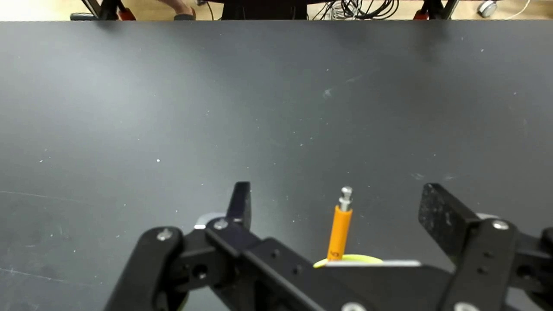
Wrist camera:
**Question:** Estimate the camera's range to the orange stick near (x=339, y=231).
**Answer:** About 15.5 centimetres.

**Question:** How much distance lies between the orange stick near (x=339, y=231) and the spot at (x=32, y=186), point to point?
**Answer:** About 30.8 centimetres.

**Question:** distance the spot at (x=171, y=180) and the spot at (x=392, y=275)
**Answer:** About 25.3 centimetres.

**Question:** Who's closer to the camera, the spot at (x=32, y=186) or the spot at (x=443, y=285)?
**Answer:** The spot at (x=443, y=285).

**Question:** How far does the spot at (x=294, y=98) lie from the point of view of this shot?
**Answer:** About 34.7 centimetres.

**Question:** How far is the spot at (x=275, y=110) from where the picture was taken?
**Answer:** About 34.0 centimetres.

